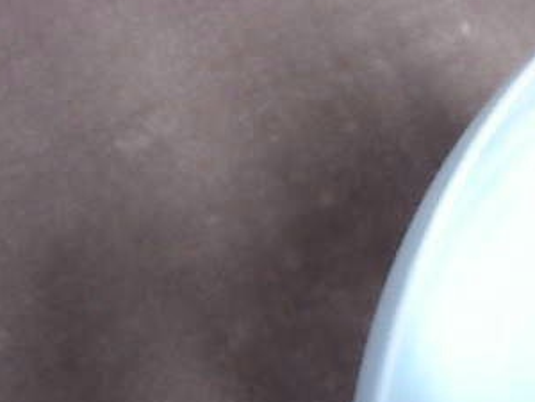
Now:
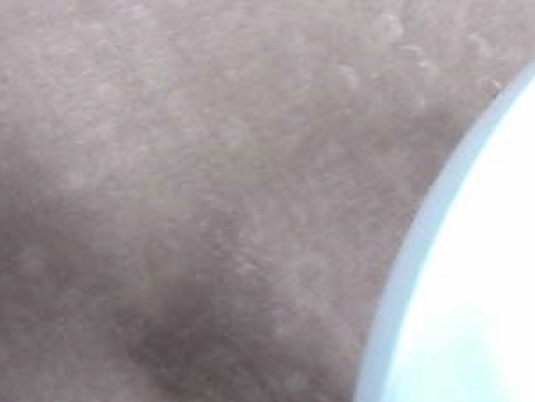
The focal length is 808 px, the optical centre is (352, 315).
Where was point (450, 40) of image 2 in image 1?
out of view
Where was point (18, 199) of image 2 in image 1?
[283, 211]
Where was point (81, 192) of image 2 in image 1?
[330, 208]
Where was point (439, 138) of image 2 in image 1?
out of view
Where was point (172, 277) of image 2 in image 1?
hidden
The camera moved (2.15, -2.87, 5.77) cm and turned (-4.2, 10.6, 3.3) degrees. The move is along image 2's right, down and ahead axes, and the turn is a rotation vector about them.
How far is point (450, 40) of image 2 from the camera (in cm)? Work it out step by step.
In image 1: out of view, so can't triangulate
Depth ≈ 40.0 cm
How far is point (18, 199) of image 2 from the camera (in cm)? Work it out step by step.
In image 1: (283, 211)
Lens distortion: small
Without the rotation = (283, 211) rotated by (4.2, -10.6, -3.3) degrees = (118, 154)
Shift in x = 118 - 18 = 100 px
Pixels from centre = 118 - 352 = -234 px
Depth = (focal length · move right - pixels from centre · move ahead) / shift = (808 · 2.15 - (-234) · 5.77) / 100 = (1737.2 - (-1350.18)) / 100 = 3087.38 / 100 = 30.9 cm
